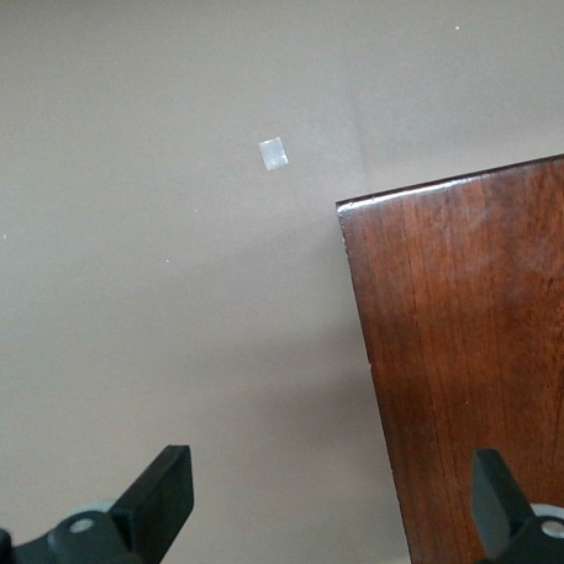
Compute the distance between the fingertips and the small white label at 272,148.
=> 16.6 inches
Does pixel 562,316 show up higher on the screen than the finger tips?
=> yes
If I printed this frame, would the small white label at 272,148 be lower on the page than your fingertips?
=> no
